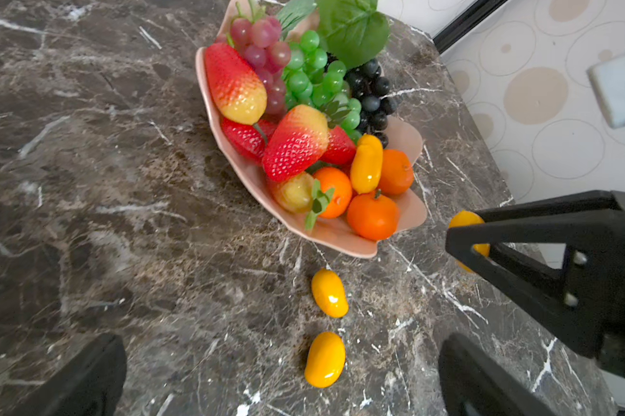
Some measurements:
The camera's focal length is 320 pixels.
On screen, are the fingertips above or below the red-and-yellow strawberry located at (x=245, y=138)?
below
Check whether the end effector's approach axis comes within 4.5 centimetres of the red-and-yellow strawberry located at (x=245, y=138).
yes
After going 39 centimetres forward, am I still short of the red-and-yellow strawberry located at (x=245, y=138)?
no
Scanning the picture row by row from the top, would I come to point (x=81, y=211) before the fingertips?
yes
